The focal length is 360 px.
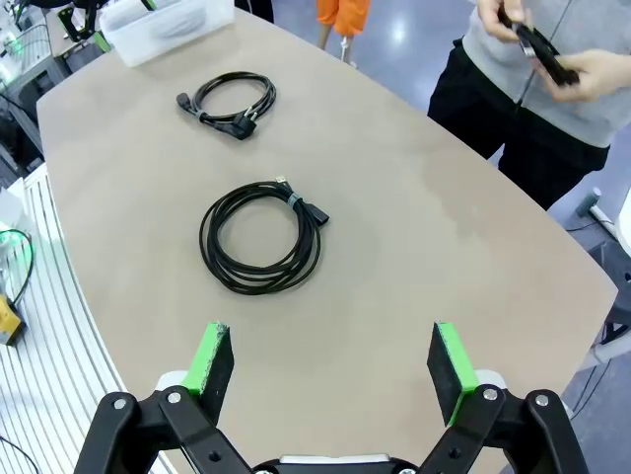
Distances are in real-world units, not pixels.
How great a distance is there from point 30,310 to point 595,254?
1611 millimetres

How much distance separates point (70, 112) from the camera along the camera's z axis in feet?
2.094

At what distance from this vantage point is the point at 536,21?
0.387 meters

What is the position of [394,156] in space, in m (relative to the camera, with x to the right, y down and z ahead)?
(0.115, -0.132, 0.510)

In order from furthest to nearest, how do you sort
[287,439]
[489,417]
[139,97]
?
[139,97]
[287,439]
[489,417]

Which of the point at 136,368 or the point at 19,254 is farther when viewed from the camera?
the point at 19,254

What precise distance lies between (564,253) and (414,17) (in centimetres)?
273.9

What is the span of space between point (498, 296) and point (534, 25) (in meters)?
0.415

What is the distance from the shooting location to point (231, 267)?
0.413 metres

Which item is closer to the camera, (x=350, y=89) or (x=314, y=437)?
(x=314, y=437)

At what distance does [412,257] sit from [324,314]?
0.131 metres

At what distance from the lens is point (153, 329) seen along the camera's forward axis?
40.0 cm

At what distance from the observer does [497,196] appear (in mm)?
472

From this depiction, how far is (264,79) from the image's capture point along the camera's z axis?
0.597 m

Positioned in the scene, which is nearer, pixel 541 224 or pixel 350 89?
pixel 541 224

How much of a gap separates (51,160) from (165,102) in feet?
0.891

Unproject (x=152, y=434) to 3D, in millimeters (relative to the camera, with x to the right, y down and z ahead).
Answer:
(-49, 56, 86)

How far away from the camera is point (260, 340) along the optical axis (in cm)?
39.1

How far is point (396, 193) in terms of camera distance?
47.9 cm

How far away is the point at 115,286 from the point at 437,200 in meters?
0.459

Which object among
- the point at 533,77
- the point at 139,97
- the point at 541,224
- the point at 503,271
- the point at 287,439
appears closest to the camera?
the point at 287,439

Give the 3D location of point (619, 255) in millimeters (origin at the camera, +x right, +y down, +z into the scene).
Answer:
(1041, 34, 903)

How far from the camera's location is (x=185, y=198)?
1.612 feet
